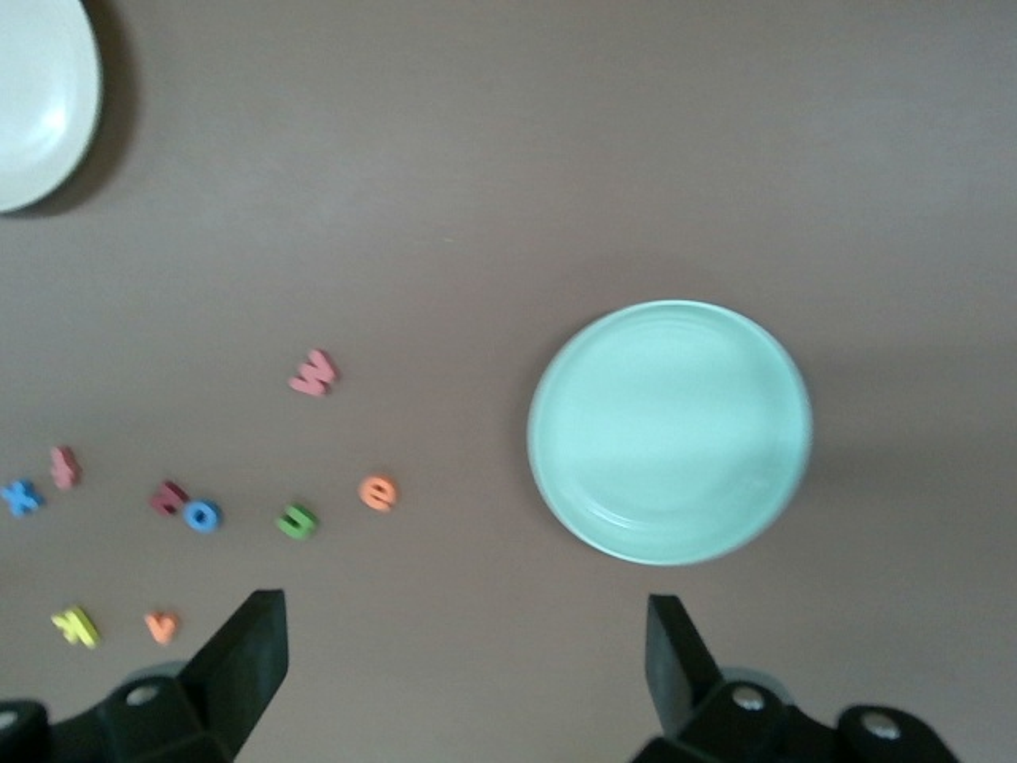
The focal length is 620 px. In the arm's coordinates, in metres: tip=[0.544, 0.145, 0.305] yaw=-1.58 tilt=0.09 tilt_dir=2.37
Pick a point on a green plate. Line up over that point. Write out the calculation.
Green plate: pixel (668, 431)
Spot straight below the gripper: (519, 389)
Gap right in the image ≈ 0.111 m
Gap up in the image ≈ -0.032 m
Image right, in the arm's axes = (cos(yaw), sin(yaw)) = (cos(-1.58), sin(-1.58)) = (-0.009, -1.000)
Image up, in the arm's axes = (-sin(yaw), cos(yaw)) = (1.000, -0.009)
Move = gap right × image right + gap up × image up = 0.111 × (-0.009, -1.000) + (-0.032) × (1.000, -0.009) = (-0.033, -0.111) m
New position = tip + move = (0.544, 0.145) + (-0.033, -0.111) = (0.511, 0.034) m
Distance to move = √((-0.033)² + (-0.111)²) = 0.116 m
Lined up before moving (within 0.02 m)? 0.116 ≥ 0.02, so no
